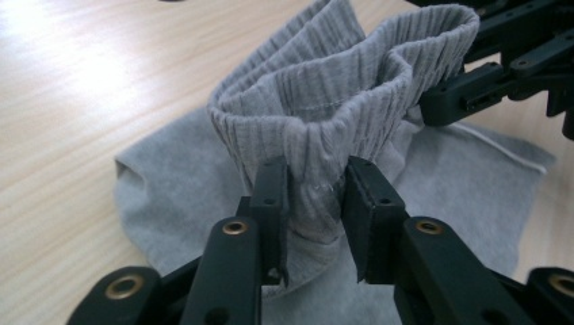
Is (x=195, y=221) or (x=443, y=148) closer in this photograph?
(x=195, y=221)

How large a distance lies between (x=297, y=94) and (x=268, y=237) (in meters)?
0.094

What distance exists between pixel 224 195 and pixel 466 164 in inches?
7.20

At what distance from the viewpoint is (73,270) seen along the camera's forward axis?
0.139m

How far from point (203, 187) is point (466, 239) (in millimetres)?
166

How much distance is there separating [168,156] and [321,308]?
11.9 cm

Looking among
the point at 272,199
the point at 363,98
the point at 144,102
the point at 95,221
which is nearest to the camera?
the point at 272,199

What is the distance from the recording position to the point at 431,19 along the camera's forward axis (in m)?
0.152

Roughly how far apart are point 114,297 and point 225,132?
0.248 ft

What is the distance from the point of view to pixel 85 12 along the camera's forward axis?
0.891 ft

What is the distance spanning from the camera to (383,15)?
0.369 m

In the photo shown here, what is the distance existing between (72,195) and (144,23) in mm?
189

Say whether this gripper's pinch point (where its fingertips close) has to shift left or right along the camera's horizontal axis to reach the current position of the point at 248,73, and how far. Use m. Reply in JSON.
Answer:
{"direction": "left", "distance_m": 0.030}

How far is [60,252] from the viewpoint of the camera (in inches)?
5.63

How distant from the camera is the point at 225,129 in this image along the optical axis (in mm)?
117

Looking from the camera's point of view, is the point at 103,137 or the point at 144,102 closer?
the point at 103,137

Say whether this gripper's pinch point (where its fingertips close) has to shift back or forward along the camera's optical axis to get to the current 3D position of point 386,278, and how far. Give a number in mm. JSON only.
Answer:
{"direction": "back", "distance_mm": 34}

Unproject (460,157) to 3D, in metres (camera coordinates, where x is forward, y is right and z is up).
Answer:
(0.227, 0.135, 0.004)

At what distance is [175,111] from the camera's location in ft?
0.698

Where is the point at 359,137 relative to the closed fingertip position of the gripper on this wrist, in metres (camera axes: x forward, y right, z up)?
(0.001, 0.018, 0.017)

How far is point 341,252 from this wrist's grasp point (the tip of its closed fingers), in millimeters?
65

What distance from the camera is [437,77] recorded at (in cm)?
15.4

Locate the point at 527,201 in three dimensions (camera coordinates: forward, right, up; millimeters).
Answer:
(212, 175, -28)

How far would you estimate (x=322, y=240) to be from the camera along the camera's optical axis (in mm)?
119

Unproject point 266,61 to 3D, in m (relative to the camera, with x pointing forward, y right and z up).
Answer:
(0.158, -0.011, 0.054)

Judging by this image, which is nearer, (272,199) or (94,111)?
(272,199)

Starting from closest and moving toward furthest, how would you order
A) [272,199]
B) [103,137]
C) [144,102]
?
[272,199], [103,137], [144,102]
